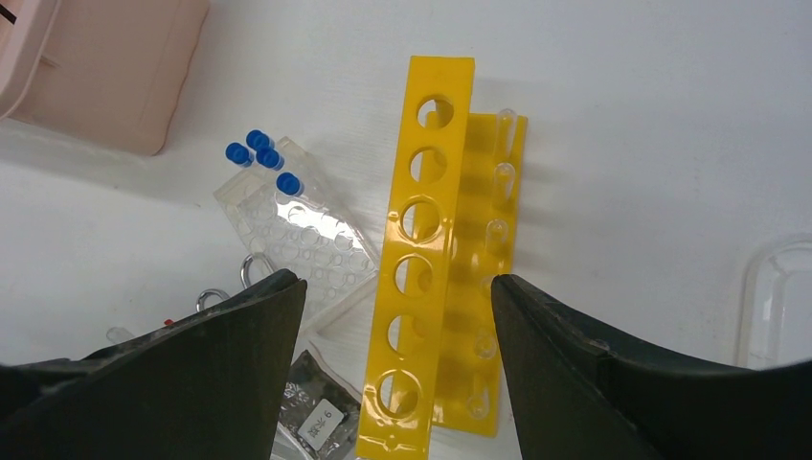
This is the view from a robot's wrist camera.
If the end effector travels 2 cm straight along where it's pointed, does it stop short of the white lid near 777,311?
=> yes
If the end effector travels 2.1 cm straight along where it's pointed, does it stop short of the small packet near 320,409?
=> no
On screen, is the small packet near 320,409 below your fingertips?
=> Yes.
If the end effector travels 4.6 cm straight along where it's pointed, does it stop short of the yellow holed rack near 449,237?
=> yes
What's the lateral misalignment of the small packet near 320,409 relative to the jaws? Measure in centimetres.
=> It comes to 5.7 cm to the left.
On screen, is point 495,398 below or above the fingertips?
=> Point 495,398 appears below the fingertips in the shot.
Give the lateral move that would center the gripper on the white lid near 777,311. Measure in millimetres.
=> Estimate: 244 mm to the right.
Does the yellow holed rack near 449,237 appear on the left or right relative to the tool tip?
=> My answer: right.
